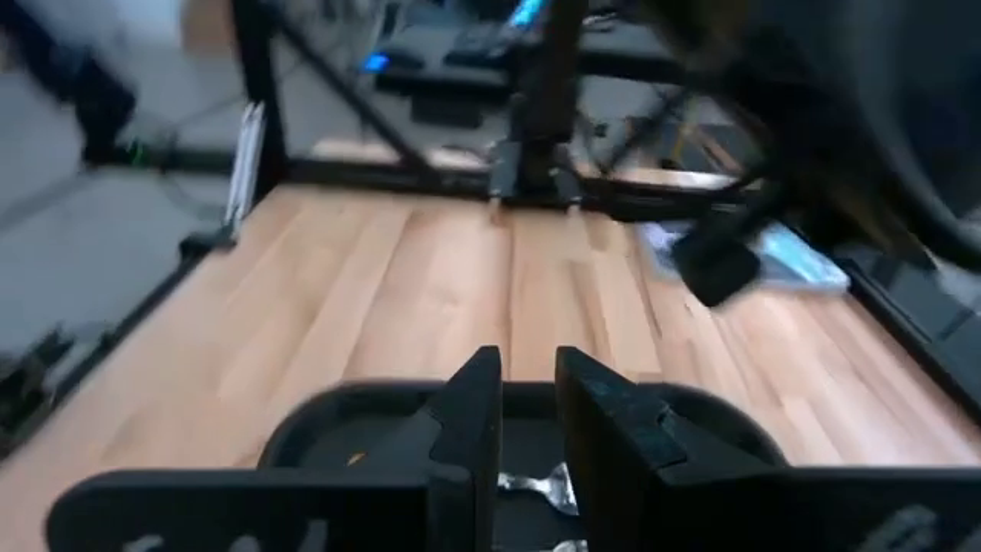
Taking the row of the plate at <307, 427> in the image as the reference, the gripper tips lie above it.
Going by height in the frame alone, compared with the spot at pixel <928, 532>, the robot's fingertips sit higher.
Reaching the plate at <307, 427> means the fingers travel 13.5 cm left, 15.9 cm down and 18.8 cm forward.
